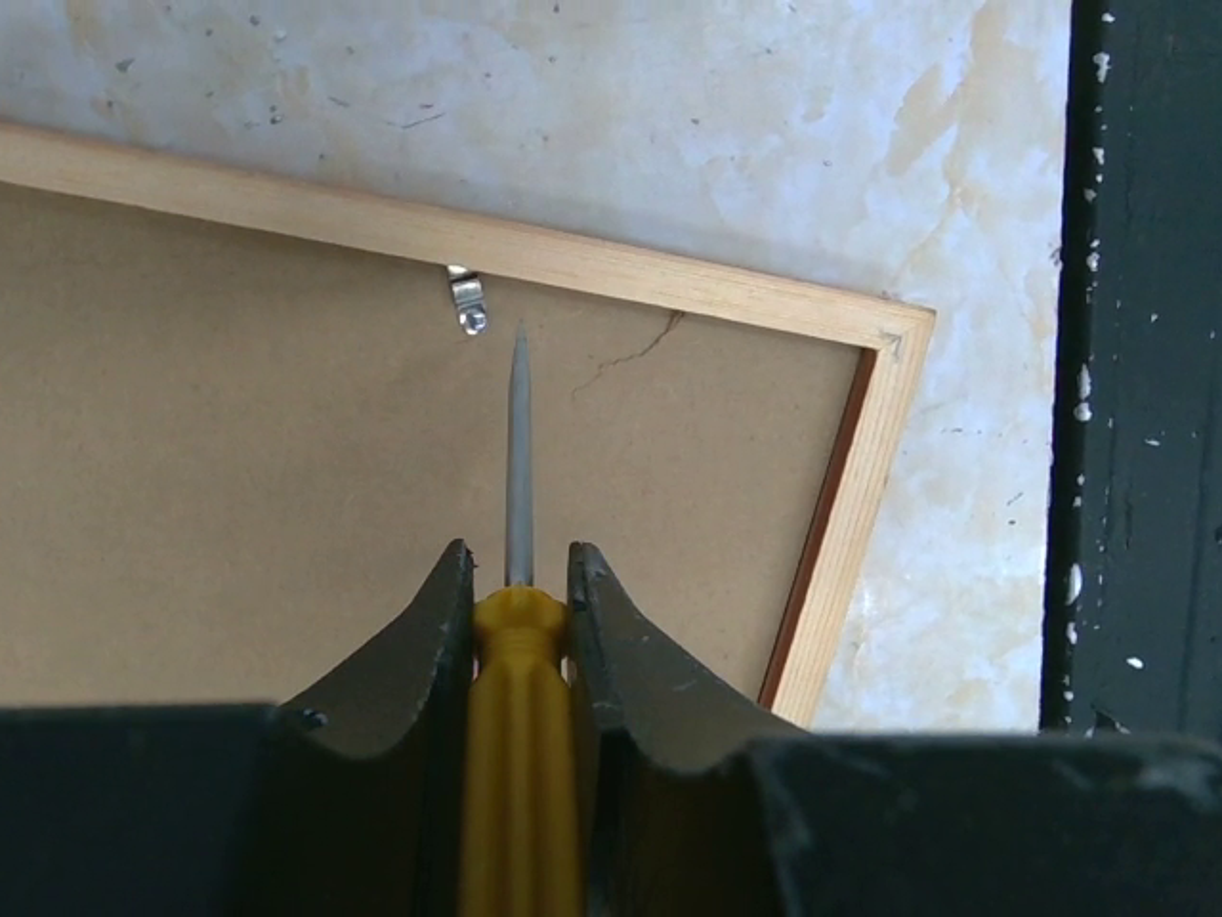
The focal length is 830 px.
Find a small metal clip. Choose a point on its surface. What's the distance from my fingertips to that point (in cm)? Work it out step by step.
Where the fingertips would meet: at (527, 566), depth ≈ 14.9 cm
Small metal clip: at (464, 281), depth ≈ 22.9 cm
Forward = object depth − fingertip depth = 22.9 − 14.9 = 8.0 cm
Right of the fingertips ≈ -1.7 cm
Down from the fingertips ≈ -6.8 cm
Distance = √(forward² + right² + down²) = √(8.0² + (-1.7)² + (-6.8)²) = 10.6 cm
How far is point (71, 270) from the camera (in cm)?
22.3
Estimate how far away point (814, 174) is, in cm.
23.4
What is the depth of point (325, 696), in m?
0.083
